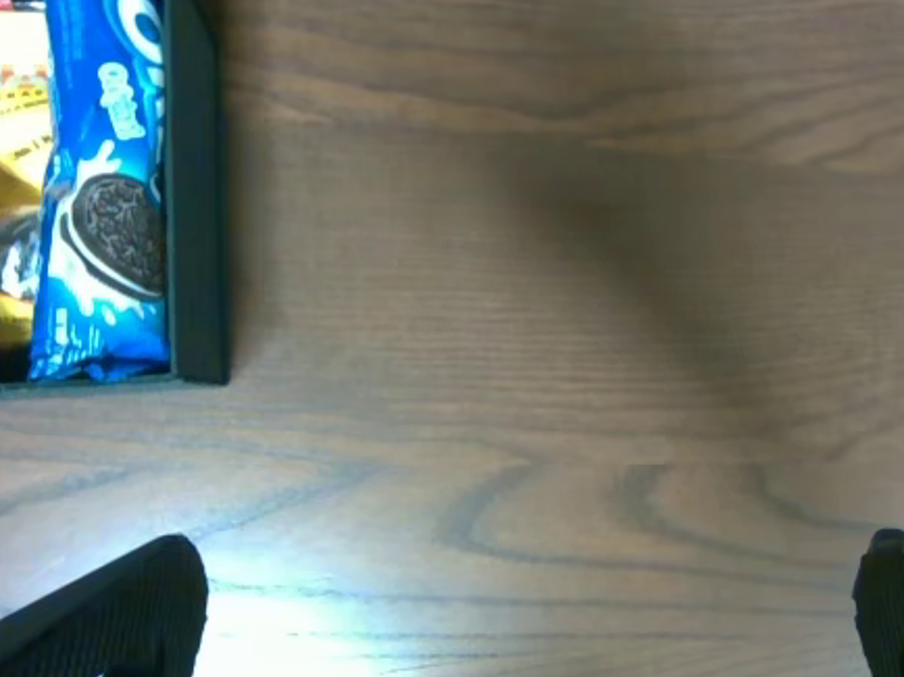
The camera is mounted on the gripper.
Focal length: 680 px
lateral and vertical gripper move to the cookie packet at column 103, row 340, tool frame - Left: 0.149 m; down: 0.028 m.
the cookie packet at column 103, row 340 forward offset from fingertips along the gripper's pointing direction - 0.140 m.
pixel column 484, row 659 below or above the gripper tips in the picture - Below.
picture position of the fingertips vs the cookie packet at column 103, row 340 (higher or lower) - Lower.
